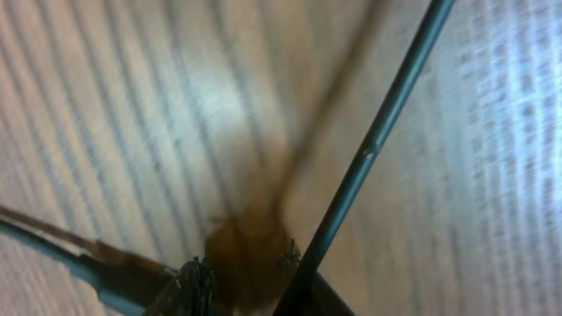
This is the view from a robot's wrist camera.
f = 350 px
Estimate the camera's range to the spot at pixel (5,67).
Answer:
9.0 cm
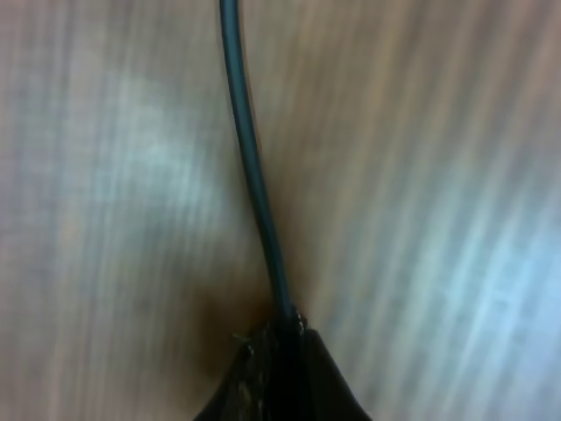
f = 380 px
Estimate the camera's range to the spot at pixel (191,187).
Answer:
8.7 cm
